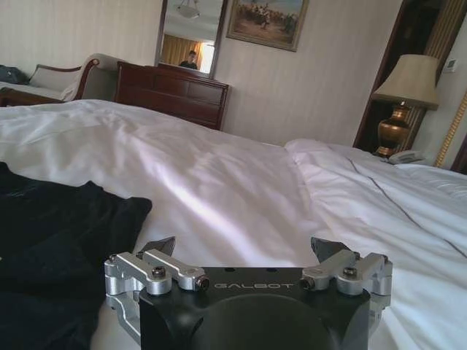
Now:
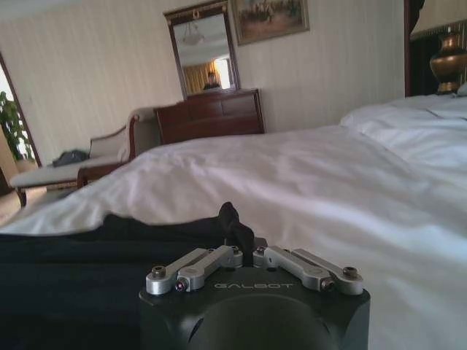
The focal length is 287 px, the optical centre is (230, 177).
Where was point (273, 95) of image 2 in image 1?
[242, 98]
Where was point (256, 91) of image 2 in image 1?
[226, 87]
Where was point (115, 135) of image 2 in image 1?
[66, 71]
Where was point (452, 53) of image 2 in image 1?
[397, 124]
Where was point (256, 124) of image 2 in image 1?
[214, 118]
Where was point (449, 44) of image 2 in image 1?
[398, 116]
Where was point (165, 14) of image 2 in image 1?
out of view
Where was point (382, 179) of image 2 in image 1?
[281, 207]
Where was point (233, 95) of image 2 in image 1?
[203, 82]
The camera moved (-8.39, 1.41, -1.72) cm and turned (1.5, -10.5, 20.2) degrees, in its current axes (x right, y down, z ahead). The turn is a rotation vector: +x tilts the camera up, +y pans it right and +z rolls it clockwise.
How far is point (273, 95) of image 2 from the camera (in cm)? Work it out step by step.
Same point in image 1: (242, 98)
Lens distortion: small
Without the rotation = (242, 98) rotated by (-1.5, 10.5, -20.2) degrees = (267, 96)
Disparity in x = 267 - 273 = -6 px, too small to triangulate
Depth ≈ 333.0 cm
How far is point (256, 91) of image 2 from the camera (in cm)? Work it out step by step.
Same point in image 1: (226, 87)
Lens distortion: small
Without the rotation = (226, 87) rotated by (-1.5, 10.5, -20.2) degrees = (248, 92)
Disparity in x = 248 - 256 = -8 px, too small to triangulate
Depth ≈ 290.4 cm
